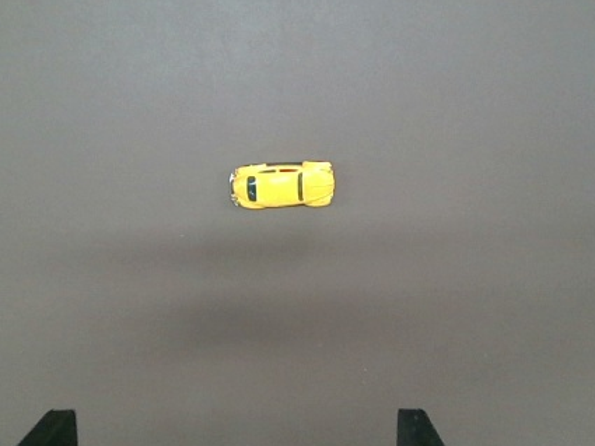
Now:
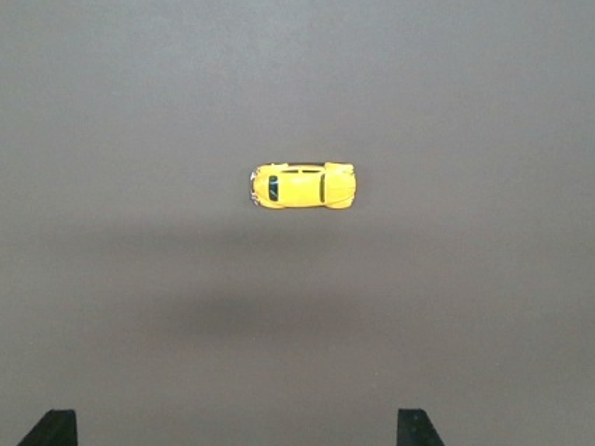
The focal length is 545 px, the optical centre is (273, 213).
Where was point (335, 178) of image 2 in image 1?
[313, 176]
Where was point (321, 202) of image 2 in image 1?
[300, 200]
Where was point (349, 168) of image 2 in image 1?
[327, 166]
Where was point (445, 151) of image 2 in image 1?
[423, 145]
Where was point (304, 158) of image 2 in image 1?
[282, 158]
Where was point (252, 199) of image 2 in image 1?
[232, 200]
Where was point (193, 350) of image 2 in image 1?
[182, 353]
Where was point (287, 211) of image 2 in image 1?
[267, 211]
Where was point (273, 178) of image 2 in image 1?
[251, 178]
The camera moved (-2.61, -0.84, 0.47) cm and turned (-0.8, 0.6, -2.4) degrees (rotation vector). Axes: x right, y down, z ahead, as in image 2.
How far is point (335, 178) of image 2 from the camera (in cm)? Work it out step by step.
In image 1: (313, 176)
Lens distortion: small
With the camera's turn undone = (313, 176) rotated by (0.8, -0.6, 2.4) degrees = (309, 170)
Disparity in x = 309 - 335 = -26 px
Pixels from centre = 309 - 273 = 36 px
Depth = (focal length * move right - pixels from centre * move ahead) / disparity = (545 * (-2.61) - 36 * 0.47) / (-26) = (-1422.45 - 16.92) / (-26) = -1439.37 / (-26) = 55.4 cm
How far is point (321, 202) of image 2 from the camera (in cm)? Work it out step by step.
In image 1: (300, 200)
Lens distortion: small
With the camera's turn undone = (300, 200) rotated by (0.8, -0.6, 2.4) degrees = (295, 193)
Disparity in x = 295 - 321 = -26 px
Pixels from centre = 295 - 273 = 22 px
Depth = (focal length * move right - pixels from centre * move ahead) / disparity = (545 * (-2.61) - 22 * 0.47) / (-26) = (-1422.45 - 10.34) / (-26) = -1432.79 / (-26) = 55.1 cm
